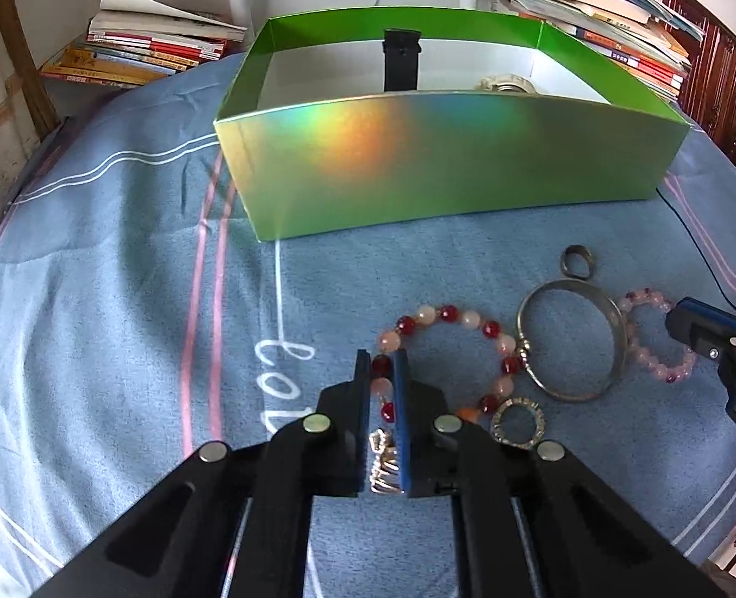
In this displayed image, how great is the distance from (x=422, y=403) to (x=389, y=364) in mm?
43

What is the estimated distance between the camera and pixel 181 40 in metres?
0.280

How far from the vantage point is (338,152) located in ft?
0.411

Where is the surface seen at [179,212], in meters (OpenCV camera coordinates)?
(-0.122, -0.053, 0.185)

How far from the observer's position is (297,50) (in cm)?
23.4

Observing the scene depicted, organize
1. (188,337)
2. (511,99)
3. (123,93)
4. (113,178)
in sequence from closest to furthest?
(511,99) < (188,337) < (113,178) < (123,93)

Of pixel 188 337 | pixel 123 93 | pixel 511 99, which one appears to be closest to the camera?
pixel 511 99

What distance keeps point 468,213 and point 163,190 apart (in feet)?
0.673

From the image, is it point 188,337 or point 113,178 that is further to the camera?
point 113,178

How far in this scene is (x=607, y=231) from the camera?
6.53 inches

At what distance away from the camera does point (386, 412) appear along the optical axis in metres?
0.122

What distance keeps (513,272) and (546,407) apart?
6.8cm

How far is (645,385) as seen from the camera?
0.117 meters

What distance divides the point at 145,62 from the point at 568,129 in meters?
0.482

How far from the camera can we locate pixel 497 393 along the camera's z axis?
4.93 inches

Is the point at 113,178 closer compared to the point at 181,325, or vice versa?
the point at 181,325

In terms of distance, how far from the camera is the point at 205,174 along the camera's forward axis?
0.200m

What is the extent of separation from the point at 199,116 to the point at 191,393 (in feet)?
0.841

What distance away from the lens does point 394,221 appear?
16.8 cm

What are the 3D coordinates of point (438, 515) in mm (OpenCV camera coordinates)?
(25, 80, 102)

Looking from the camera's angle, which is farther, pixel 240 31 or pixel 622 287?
pixel 240 31

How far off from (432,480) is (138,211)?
0.231 metres

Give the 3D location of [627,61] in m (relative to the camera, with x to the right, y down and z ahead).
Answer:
(0.368, -0.328, 0.271)
